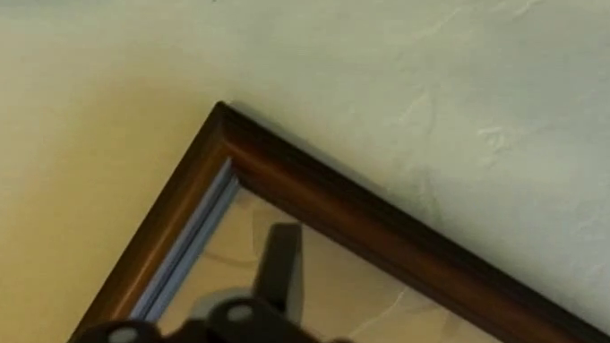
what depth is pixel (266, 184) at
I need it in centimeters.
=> It's about 26.4 cm away.
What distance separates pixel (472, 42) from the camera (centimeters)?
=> Around 26.3 cm.
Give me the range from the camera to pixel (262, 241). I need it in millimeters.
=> Looks like 279 mm.
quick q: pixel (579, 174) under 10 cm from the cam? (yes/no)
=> No.
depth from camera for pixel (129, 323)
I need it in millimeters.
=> About 111 mm.
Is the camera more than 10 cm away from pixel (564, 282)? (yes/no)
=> Yes.
